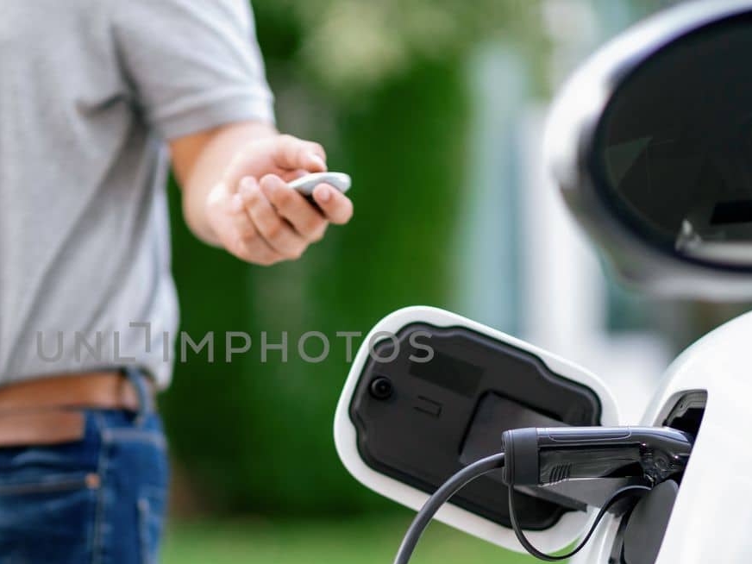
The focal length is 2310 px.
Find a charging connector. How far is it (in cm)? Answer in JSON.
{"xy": [588, 468], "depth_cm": 192.4}
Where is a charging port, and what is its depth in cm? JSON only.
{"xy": [652, 508], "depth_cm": 191.6}
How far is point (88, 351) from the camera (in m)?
2.571
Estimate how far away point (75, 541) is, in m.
2.527
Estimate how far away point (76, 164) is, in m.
2.600
